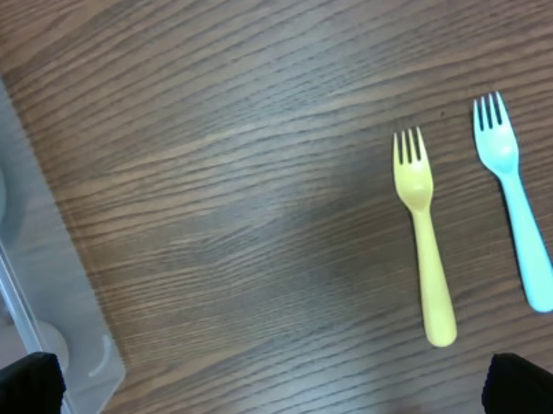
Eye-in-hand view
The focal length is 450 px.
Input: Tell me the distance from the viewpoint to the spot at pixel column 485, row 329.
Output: 32.8 cm.
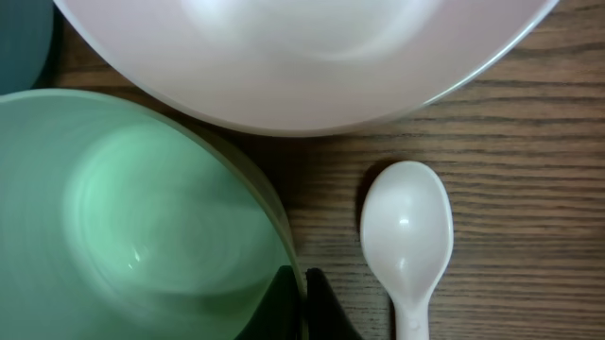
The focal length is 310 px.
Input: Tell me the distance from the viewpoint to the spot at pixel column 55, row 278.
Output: 12.1 cm.
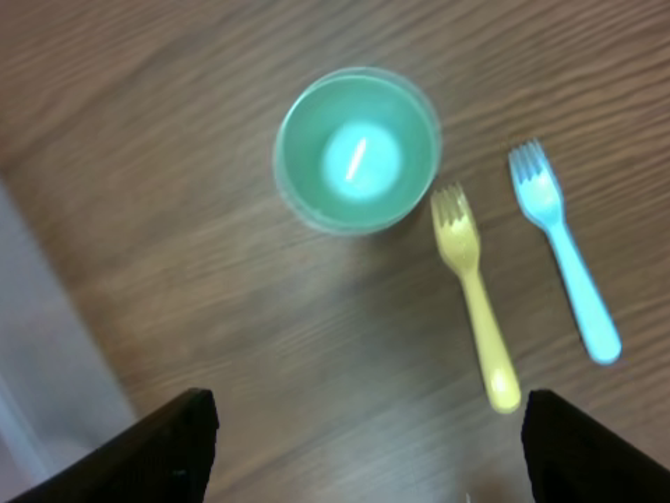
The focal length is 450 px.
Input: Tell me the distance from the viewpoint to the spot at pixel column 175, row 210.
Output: 31.5 cm.
